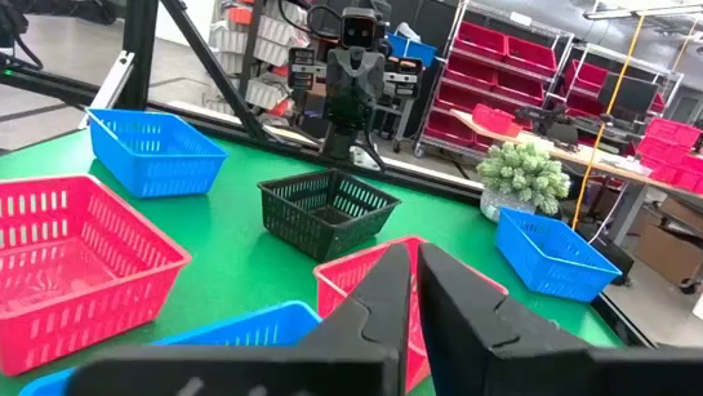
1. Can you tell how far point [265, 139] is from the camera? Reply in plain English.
Point [265, 139] lies at roughly 738 mm from the camera.
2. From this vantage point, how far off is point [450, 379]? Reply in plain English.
The scene depth at point [450, 379] is 76 mm.
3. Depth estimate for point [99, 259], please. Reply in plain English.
The z-distance from the camera to point [99, 259] is 351 mm.
